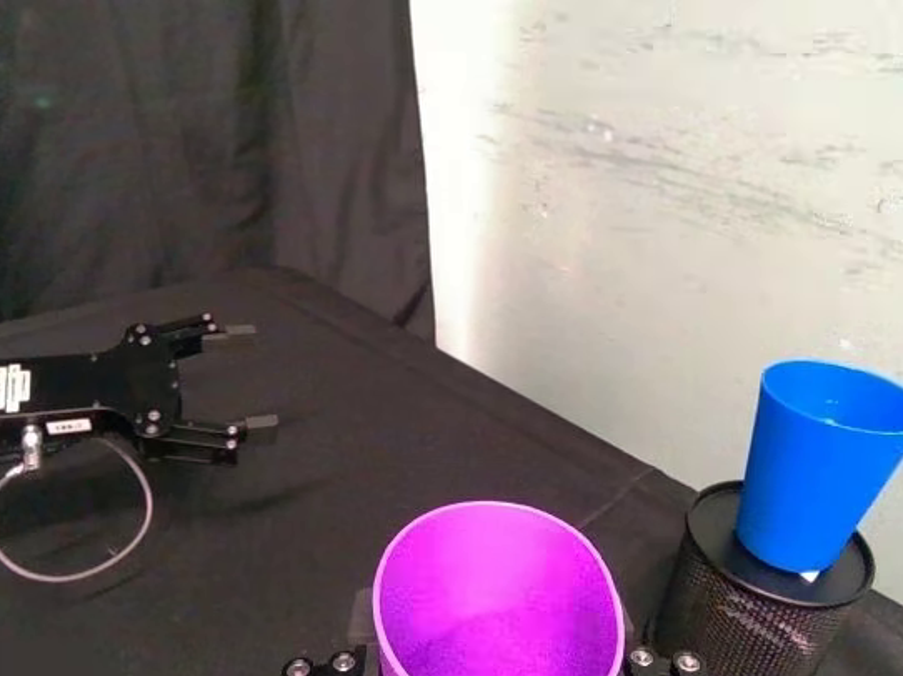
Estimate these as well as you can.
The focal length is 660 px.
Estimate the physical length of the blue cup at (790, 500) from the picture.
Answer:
around 9.6 cm
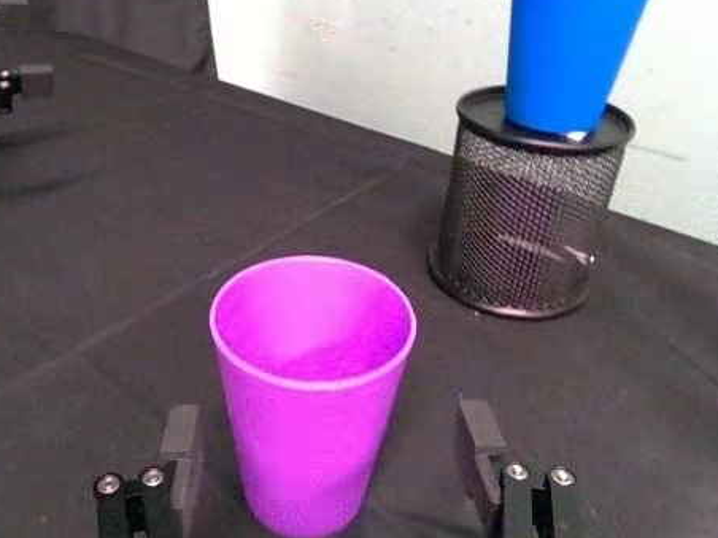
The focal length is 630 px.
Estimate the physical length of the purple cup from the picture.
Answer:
around 9.3 cm
